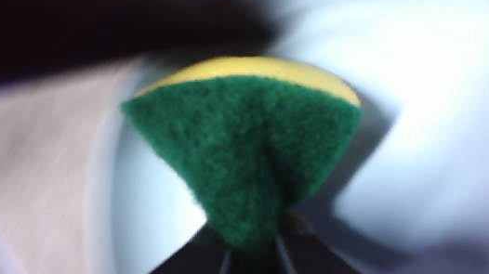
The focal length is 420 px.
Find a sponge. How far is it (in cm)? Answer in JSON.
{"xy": [255, 130], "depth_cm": 9.8}
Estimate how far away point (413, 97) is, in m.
0.15
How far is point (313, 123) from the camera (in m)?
0.10
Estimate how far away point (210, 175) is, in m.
0.10
